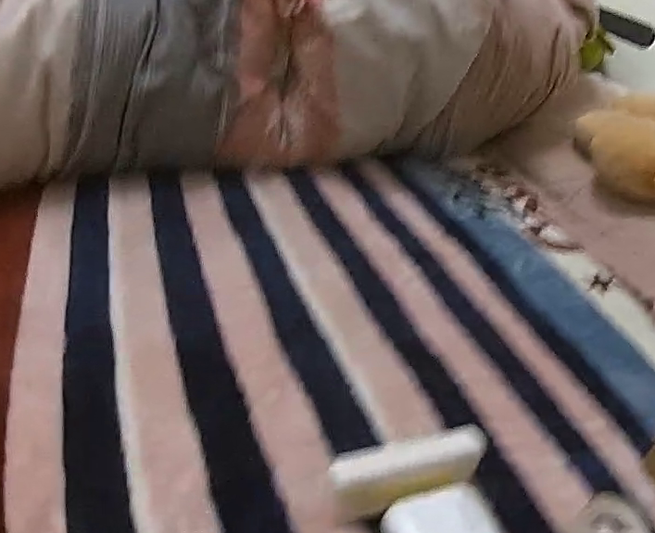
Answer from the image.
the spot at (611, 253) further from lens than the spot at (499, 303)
yes
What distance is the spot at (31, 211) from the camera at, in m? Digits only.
0.461
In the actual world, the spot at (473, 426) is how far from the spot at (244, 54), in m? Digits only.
0.390
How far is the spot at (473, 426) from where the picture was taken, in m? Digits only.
0.320
